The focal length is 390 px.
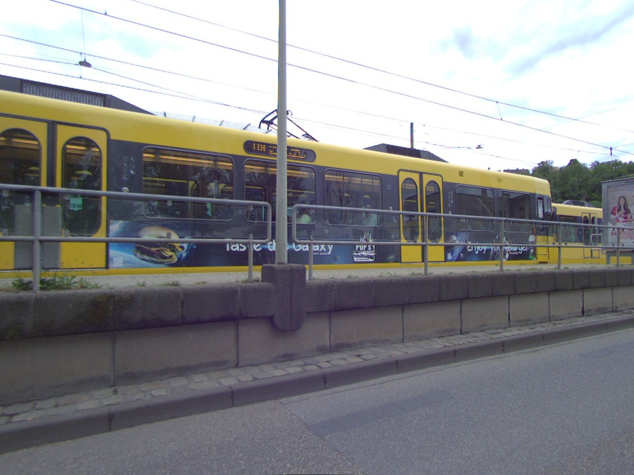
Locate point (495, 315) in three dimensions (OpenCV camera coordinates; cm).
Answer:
(295, 125, 651)

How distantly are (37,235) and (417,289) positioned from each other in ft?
14.5

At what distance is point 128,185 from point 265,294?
10.6 feet

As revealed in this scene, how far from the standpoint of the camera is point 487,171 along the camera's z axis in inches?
413

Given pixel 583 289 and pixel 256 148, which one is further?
pixel 583 289

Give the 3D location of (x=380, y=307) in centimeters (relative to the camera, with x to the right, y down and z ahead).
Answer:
(86, 91, 523)

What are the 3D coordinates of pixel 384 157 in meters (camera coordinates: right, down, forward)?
(1.49, -1.69, 8.64)

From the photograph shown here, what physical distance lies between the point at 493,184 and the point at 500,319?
5.19 m

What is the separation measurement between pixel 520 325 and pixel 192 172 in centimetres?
719

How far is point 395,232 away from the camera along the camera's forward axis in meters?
8.73

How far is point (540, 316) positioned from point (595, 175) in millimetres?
6563

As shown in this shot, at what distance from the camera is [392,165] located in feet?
28.8

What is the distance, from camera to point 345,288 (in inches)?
188

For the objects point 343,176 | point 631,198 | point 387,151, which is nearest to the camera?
point 387,151

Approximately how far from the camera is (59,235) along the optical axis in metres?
3.48

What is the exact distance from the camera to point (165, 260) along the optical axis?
243 inches

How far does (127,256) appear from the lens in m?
5.90

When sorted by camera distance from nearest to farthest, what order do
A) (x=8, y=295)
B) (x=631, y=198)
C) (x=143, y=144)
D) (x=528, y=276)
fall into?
(x=8, y=295), (x=143, y=144), (x=528, y=276), (x=631, y=198)

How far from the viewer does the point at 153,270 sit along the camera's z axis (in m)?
6.08

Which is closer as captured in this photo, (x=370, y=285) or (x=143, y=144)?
(x=370, y=285)

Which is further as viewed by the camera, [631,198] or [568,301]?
[631,198]

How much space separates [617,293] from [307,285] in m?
7.97

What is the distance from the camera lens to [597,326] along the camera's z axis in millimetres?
7083
